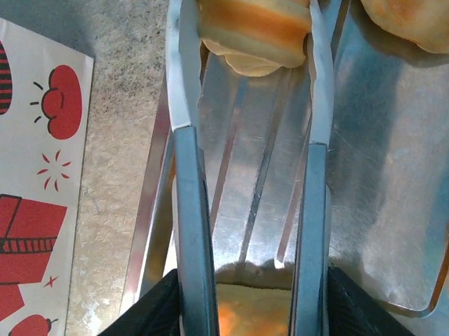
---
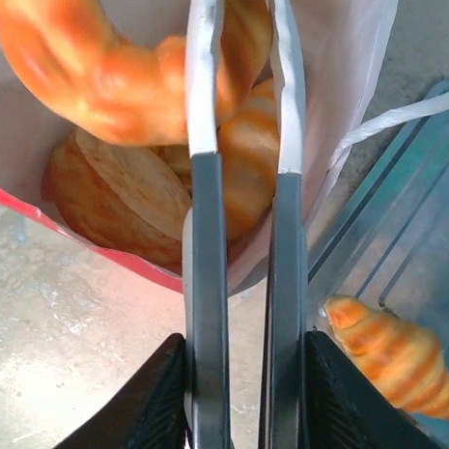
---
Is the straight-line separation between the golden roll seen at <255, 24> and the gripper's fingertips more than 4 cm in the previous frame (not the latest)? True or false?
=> true
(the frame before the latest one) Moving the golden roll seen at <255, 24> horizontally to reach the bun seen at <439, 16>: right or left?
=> right
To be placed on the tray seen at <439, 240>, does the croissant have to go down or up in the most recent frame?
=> up
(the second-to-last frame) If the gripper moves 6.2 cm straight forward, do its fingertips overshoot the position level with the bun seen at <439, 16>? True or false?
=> false
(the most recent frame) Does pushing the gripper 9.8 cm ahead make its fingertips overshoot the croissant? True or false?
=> false
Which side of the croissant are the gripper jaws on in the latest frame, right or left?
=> left
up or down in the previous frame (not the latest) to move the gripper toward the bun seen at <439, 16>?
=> up
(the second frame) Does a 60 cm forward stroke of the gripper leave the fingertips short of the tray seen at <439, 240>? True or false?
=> false
